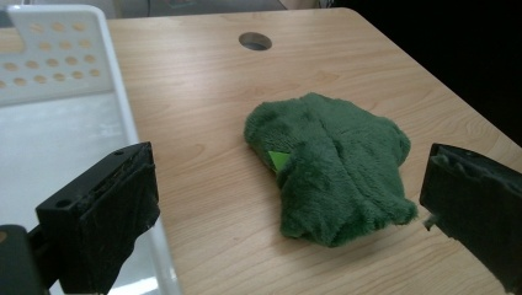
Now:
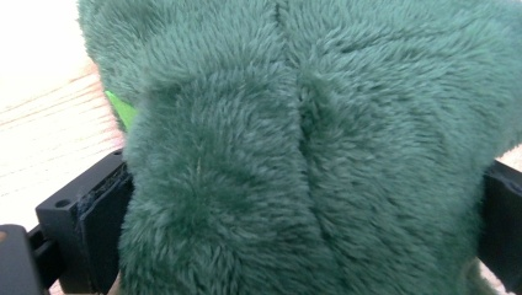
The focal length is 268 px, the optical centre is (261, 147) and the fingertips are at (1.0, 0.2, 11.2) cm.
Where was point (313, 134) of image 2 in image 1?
[340, 152]
